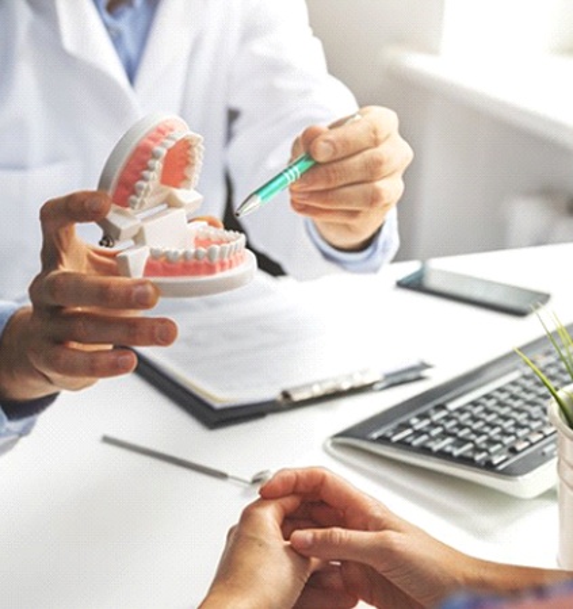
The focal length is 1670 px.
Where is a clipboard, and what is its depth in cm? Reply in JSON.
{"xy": [274, 348], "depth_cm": 143.9}
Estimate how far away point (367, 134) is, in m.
1.42
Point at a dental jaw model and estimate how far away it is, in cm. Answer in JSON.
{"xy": [168, 214], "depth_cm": 115.1}
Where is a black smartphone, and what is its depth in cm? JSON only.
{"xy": [474, 290], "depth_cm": 159.4}
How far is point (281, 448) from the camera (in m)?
1.29
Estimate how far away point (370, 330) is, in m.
1.49
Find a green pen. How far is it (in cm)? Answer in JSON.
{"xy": [279, 182], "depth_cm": 127.8}
